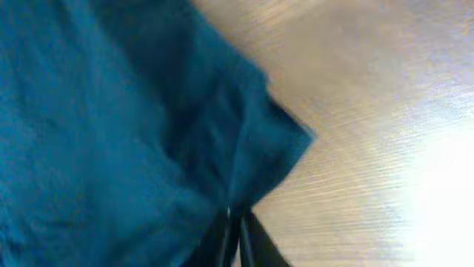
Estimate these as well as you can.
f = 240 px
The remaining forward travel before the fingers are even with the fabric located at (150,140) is ninety-eight millimetres.
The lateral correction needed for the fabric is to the left.
